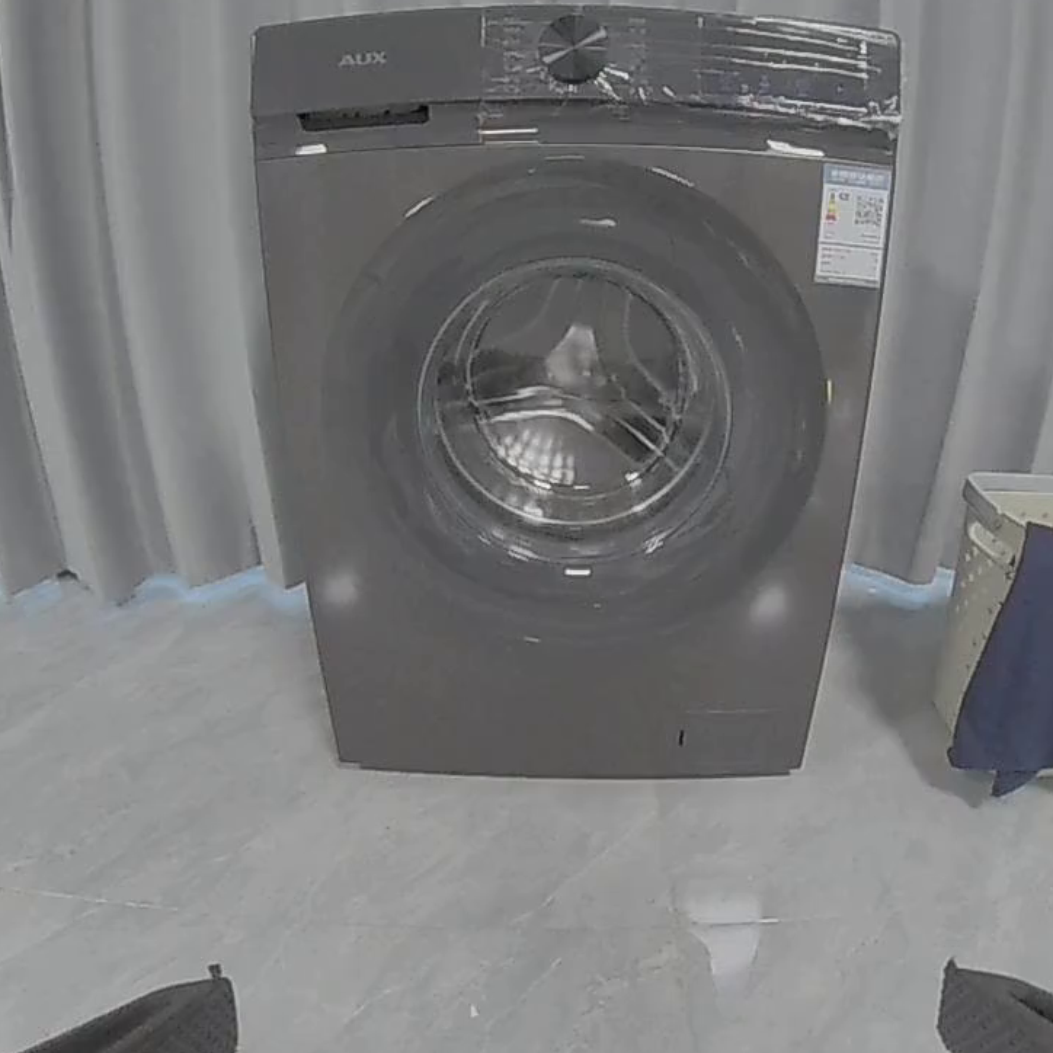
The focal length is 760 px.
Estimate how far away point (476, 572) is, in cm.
80.4
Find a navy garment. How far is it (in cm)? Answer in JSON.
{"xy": [1033, 713], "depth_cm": 79.1}
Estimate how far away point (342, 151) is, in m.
0.604
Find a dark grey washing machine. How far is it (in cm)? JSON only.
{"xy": [567, 255], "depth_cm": 65.4}
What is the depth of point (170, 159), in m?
1.045
